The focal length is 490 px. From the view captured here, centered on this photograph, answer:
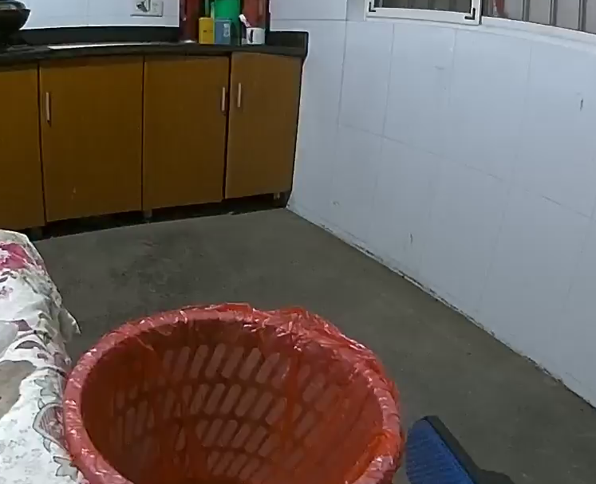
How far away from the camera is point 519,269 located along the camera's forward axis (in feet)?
4.641

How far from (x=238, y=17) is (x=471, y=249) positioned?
1.514 meters

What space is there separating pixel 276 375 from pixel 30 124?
1562mm

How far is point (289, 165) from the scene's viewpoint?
2.323 meters

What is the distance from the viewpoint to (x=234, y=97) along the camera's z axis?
80.32 inches

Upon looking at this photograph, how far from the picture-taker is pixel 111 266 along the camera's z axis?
1.646 meters

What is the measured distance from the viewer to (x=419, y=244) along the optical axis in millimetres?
1761

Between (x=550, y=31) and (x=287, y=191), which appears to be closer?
(x=550, y=31)

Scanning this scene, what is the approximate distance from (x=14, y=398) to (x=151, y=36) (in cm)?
229.9

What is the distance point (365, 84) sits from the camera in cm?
187.2

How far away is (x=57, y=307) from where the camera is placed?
560mm

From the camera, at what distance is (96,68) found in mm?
1663

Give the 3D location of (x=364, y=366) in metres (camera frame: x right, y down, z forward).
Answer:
(0.065, 0.115, 0.452)

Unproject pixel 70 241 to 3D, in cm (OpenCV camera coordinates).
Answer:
(-90.0, -1.3, 181.1)

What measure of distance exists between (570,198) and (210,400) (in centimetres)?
118.3

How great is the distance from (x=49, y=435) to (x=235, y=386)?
231 millimetres

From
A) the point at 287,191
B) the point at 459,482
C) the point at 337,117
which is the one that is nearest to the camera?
the point at 459,482

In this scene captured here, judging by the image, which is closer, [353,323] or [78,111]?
[353,323]

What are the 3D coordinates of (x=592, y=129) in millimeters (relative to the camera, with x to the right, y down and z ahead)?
(822, -317, 1152)

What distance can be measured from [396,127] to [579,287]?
0.878 meters

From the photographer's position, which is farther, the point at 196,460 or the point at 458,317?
the point at 458,317

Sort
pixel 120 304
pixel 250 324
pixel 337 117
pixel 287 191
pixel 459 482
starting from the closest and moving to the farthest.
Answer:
pixel 459 482, pixel 250 324, pixel 120 304, pixel 337 117, pixel 287 191

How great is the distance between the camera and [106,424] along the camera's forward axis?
399mm
